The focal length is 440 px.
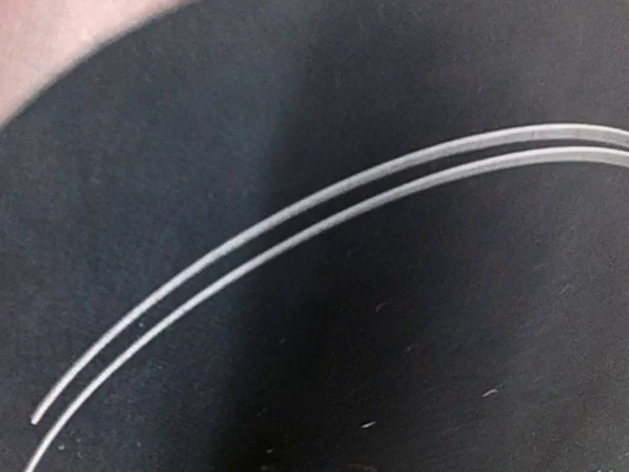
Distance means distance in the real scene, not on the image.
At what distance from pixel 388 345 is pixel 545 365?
0.168ft

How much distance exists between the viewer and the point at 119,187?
7.4 cm

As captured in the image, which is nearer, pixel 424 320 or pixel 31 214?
pixel 31 214

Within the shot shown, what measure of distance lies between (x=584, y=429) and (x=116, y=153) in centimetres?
15.7

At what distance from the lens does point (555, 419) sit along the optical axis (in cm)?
11.4

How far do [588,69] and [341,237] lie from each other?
7.8cm

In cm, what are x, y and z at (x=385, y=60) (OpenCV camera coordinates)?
(1.4, -3.4, 8.1)

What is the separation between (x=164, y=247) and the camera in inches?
3.07

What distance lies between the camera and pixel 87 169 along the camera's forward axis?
0.236 feet

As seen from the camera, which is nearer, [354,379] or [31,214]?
[31,214]

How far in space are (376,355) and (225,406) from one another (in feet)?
0.113

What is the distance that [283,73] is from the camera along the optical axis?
0.253ft

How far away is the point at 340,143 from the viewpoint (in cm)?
8.2

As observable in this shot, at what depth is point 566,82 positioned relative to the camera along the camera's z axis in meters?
0.092

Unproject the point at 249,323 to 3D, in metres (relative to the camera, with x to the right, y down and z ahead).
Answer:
(-0.013, 0.017, 0.085)

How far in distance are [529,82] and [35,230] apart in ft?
0.357

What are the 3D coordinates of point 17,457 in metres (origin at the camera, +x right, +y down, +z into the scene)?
(-0.070, 0.051, 0.078)

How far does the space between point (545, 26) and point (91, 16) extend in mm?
99

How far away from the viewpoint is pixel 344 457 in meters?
0.097

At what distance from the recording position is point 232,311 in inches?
3.28
